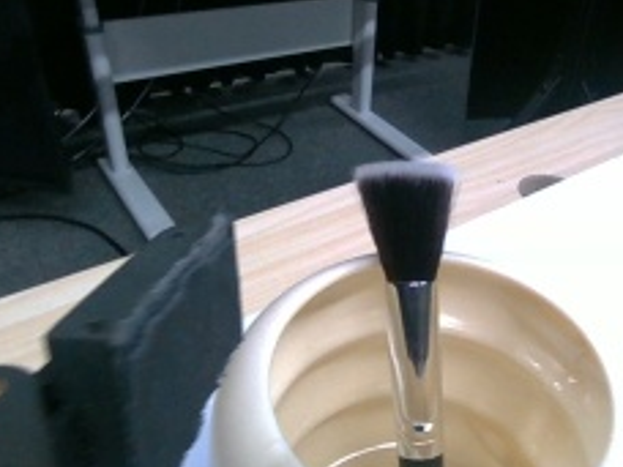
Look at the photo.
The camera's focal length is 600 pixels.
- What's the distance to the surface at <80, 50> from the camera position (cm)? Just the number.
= 164.5
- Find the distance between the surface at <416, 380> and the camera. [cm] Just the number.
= 15.4
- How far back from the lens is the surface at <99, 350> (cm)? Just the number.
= 6.9
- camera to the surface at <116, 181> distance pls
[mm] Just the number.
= 1616
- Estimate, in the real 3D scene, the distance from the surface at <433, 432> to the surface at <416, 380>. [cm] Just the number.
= 1.5
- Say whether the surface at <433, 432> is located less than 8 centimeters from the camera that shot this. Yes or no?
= no
